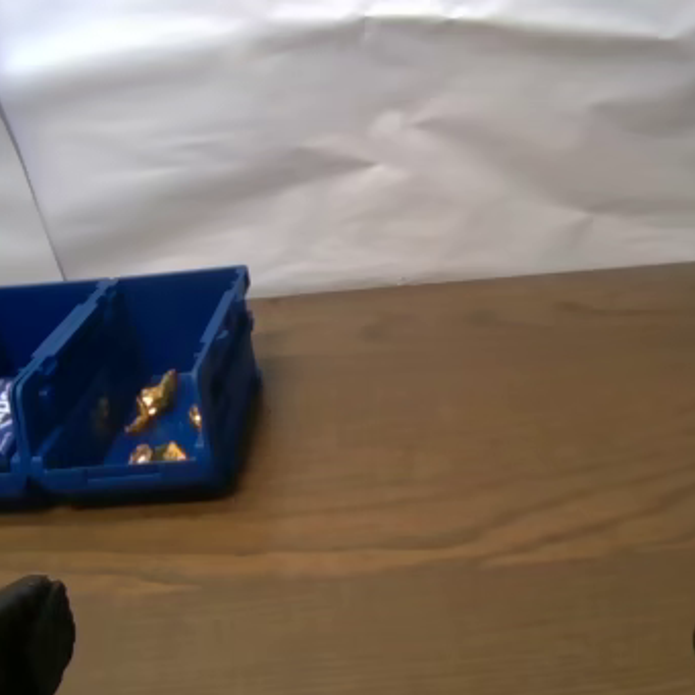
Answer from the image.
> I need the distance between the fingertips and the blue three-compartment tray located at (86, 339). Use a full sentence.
The blue three-compartment tray lies roughly 0.373 m from the fingertips.
